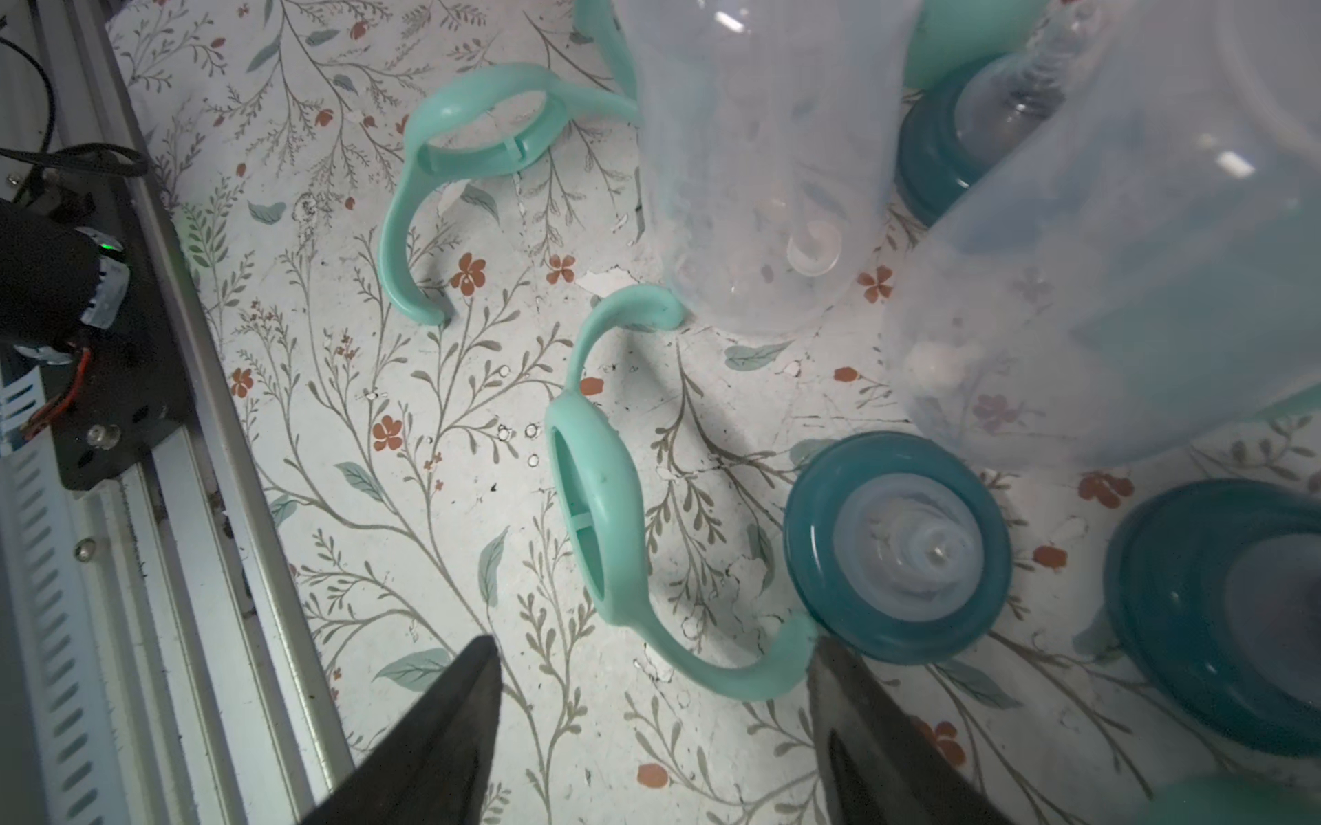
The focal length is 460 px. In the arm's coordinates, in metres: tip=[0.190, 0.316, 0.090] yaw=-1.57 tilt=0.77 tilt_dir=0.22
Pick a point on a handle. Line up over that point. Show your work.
Handle: pixel (433, 167)
Where the gripper would land: (700, 618)
Gap right in the picture ~ -0.104 m
Gap up in the picture ~ 0.165 m
Picture right, in the arm's axes = (cos(yaw), sin(yaw)) = (cos(-1.57), sin(-1.57)) = (0.001, -1.000)
Picture up, in the arm's axes = (-sin(yaw), cos(yaw)) = (1.000, 0.001)
Move = gap right * picture right + gap up * picture up = -0.104 * (0.001, -1.000) + 0.165 * (1.000, 0.001) = (0.165, 0.104) m
Target = tip + move = (0.190, 0.316) + (0.165, 0.104) = (0.355, 0.420) m
Length of the move = sqrt(0.165**2 + 0.104**2) = 0.195 m
Already lined up (within 0.02 m)? 0.195 >= 0.02, so no
